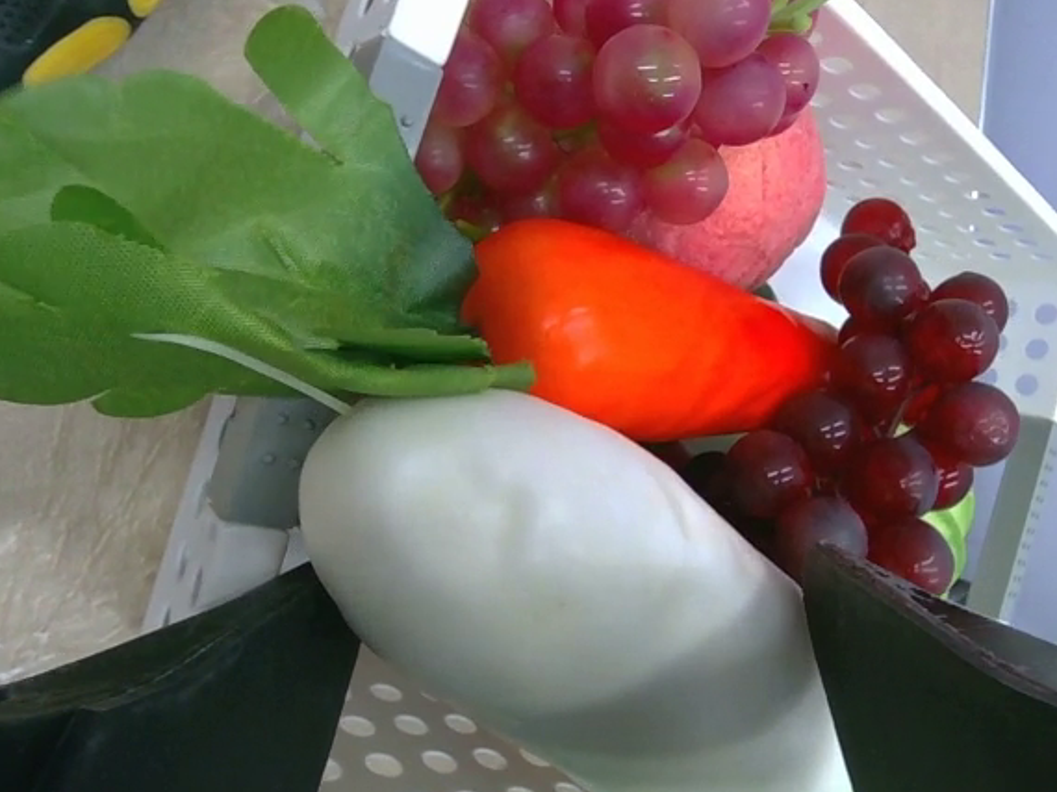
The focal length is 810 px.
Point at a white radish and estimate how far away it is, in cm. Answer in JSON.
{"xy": [544, 579], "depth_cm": 10.5}
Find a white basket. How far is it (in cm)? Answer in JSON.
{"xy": [911, 153], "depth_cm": 24.8}
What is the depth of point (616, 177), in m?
0.15
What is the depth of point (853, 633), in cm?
11.6
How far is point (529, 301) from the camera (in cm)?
12.7
